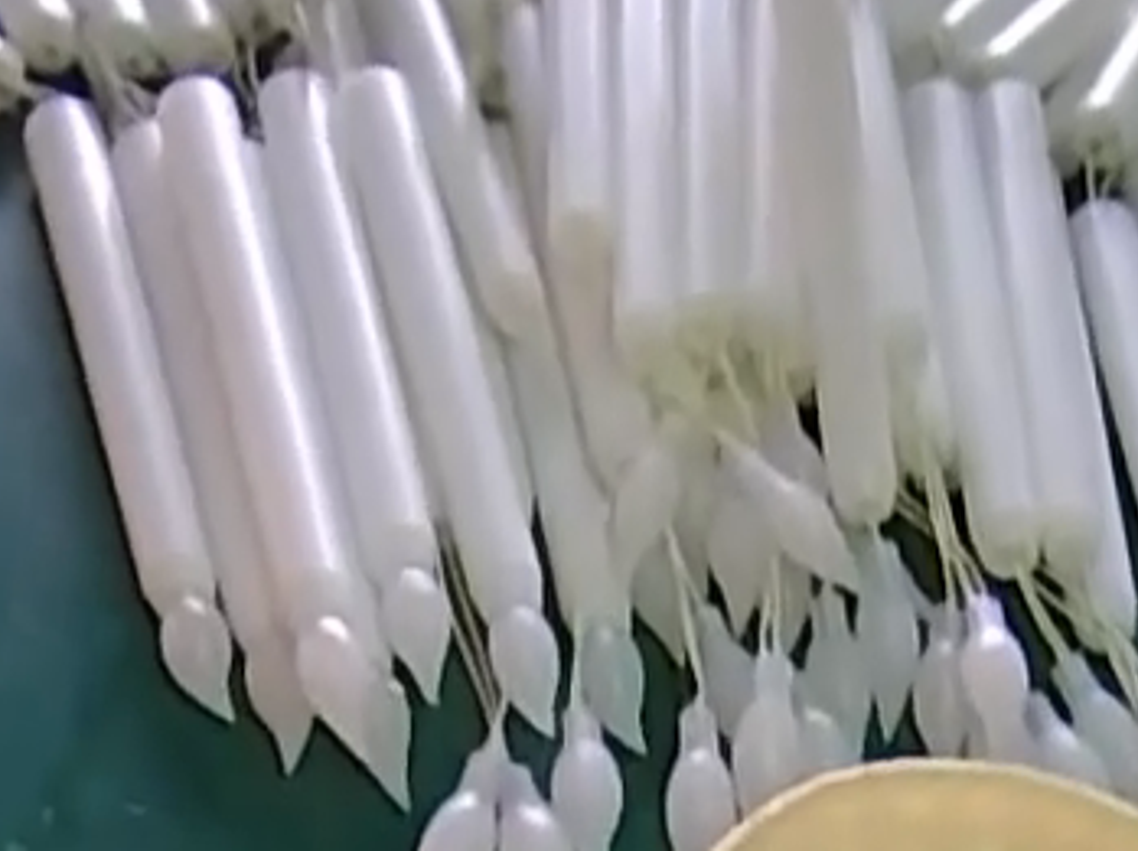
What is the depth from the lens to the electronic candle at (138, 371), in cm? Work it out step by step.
Edge pixels: (52, 98), (213, 714)
True span parallel to the image plane: about 12.3 cm
Span in pixels = sqrt((213 - 52)^2 + (714 - 98)^2) = 637 px
Focal length: about 1830 px
Depth = focal length * true span / span in pixels = 1830 * 12.3 / 637 = 35.3 cm
